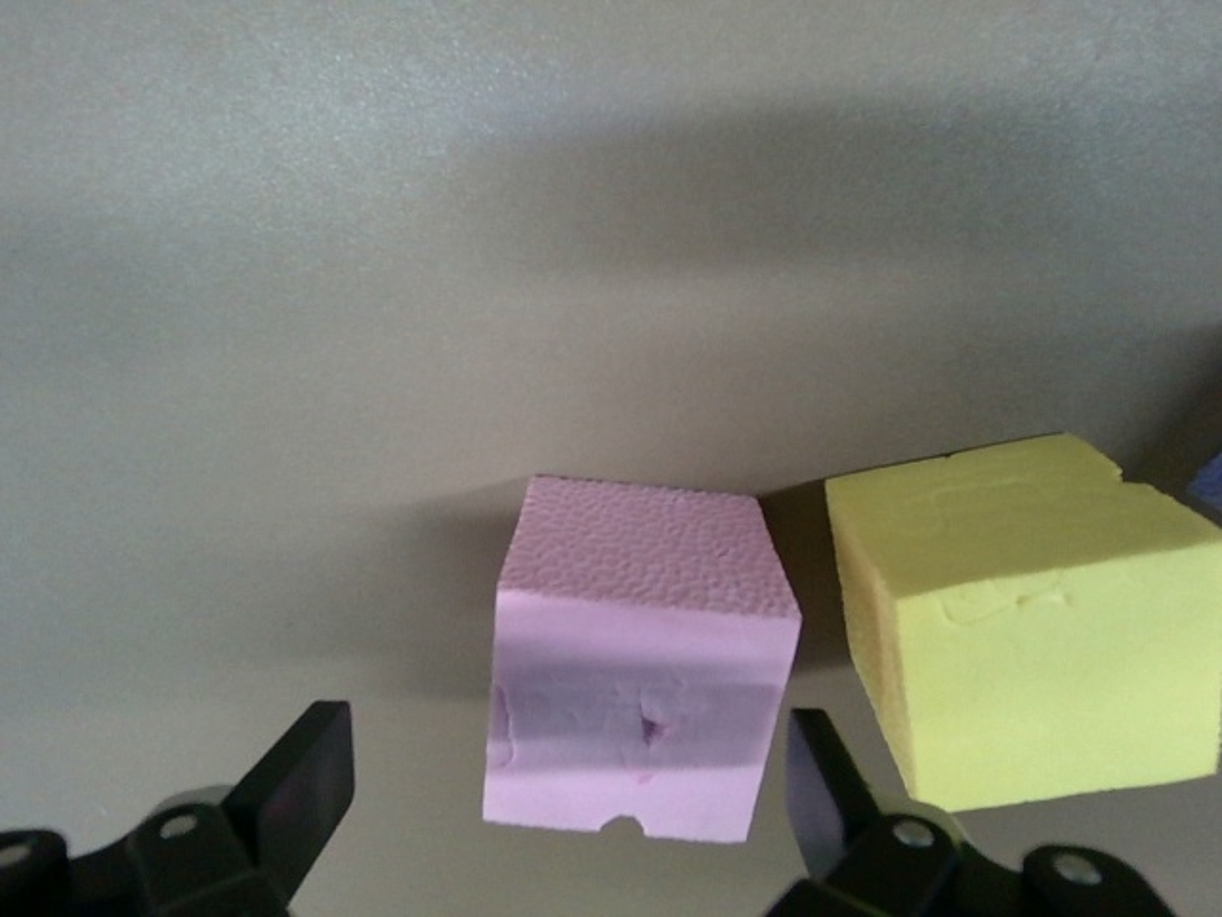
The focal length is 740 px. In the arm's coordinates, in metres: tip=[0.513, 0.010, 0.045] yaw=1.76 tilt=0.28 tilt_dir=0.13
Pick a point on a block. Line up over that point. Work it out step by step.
Block: pixel (646, 639)
Spot straight below the gripper: (570, 746)
Error right in the image ≈ 0.016 m
Error up in the image ≈ 0.032 m
Image right, in the arm's axes = (cos(yaw), sin(yaw)) = (cos(1.76), sin(1.76)) = (-0.188, 0.982)
Image up, in the arm's axes = (-sin(yaw), cos(yaw)) = (-0.982, -0.188)
Move = error right · image right + error up · image up = 0.016 · (-0.188, 0.982) + 0.032 · (-0.982, -0.188) = (-0.034, 0.010) m
Target = tip + move = (0.513, 0.010) + (-0.034, 0.010) = (0.479, 0.020) m
Length of the move = √((-0.034)² + 0.010²) = 0.035 m
Already lined up (within 0.02 m)? 0.035 ≥ 0.02, so no
